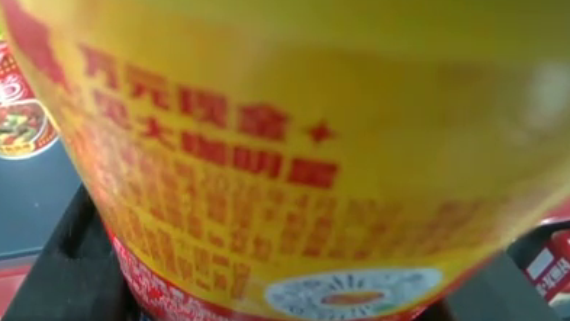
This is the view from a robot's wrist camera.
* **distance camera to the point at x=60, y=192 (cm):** 32.8
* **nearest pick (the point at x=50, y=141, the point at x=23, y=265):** point at x=23, y=265
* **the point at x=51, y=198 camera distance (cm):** 32.5
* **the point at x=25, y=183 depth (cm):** 33.1
